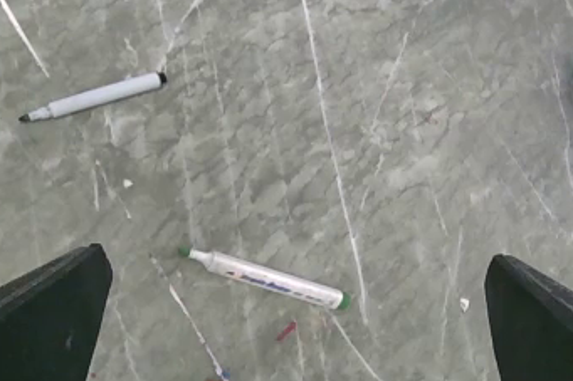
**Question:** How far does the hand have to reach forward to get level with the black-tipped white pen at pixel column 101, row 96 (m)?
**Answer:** I'd say 0.204 m.

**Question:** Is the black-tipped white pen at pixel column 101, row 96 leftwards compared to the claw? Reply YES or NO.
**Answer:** YES

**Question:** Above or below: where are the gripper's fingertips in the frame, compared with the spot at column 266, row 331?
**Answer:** The gripper's fingertips appear above the spot at column 266, row 331 in the frame.

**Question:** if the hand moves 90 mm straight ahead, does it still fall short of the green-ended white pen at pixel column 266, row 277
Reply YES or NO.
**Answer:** YES

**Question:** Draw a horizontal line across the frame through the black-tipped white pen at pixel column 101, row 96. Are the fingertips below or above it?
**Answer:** The fingertips appear below the black-tipped white pen at pixel column 101, row 96 in the frame.

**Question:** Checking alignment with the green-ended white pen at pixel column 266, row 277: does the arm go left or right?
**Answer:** Left, judging by the image.

